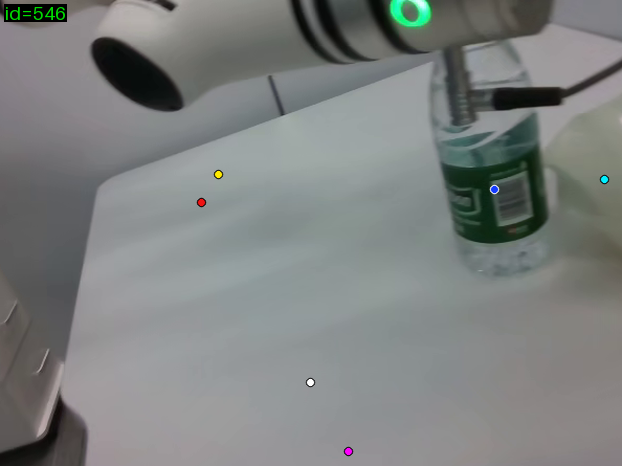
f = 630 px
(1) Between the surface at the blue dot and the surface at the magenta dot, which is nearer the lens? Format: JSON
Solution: {"estimate": "surface at the magenta dot"}
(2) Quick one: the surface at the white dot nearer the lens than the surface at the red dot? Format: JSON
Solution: {"estimate": true}
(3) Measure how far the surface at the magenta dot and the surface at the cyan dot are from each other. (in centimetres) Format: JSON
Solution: {"estimate_cm": 24.7}
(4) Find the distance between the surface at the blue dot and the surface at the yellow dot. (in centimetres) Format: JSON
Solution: {"estimate_cm": 37.5}
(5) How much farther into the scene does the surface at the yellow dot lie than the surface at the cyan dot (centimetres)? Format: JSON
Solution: {"estimate_cm": 26.0}
